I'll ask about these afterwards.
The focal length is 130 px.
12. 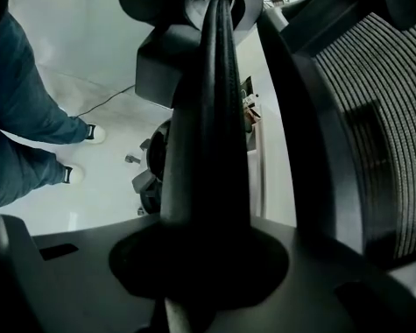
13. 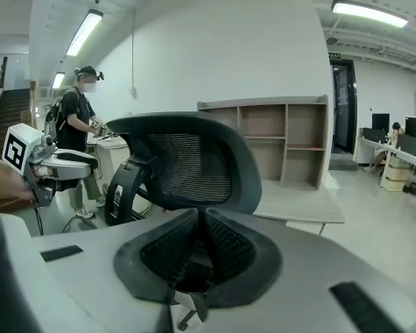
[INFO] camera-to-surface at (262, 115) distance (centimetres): 85.2
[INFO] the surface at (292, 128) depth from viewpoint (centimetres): 79.4
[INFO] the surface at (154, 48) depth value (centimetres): 103.3
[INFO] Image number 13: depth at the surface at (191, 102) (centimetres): 108.7
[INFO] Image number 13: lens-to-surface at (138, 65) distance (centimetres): 119.3
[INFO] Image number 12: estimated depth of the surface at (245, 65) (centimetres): 93.3
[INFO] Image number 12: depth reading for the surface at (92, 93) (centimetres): 73.0
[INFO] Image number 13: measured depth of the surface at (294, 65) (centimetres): 66.2
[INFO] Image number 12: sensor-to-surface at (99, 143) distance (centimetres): 79.5
